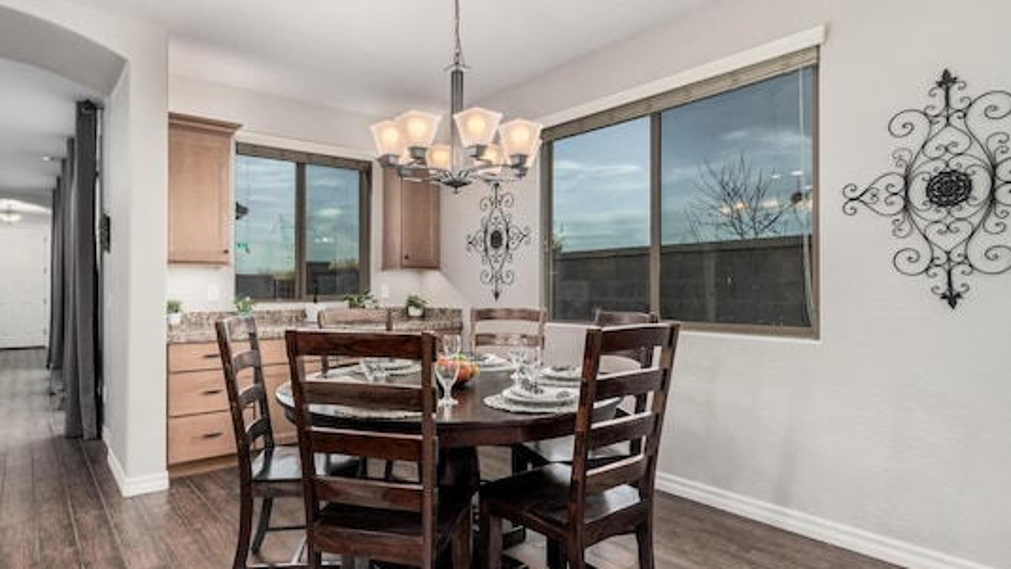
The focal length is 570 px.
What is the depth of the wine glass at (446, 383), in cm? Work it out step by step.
Edges: (446, 360), (446, 407)
True size ≈ 17.0 cm
Apparent size = 407 - 360 = 47 px
Depth = focal length * true size / apparent size = 570 * 17.0 / 47 = 206.2 cm
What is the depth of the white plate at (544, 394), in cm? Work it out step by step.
Edges: (502, 394), (578, 395)
True size ≈ 26.7 cm
Apparent size = sqrt((578 - 502)^2 + (395 - 394)^2) = 76 px
Depth = focal length * true size / apparent size = 570 * 26.7 / 76 = 200.2 cm
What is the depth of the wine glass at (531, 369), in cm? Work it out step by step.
Edges: (530, 346), (529, 392)
True size ≈ 19.2 cm
Apparent size = sqrt((530 - 529)^2 + (392 - 346)^2) = 46 px
Depth = focal length * true size / apparent size = 570 * 19.2 / 46 = 237.9 cm
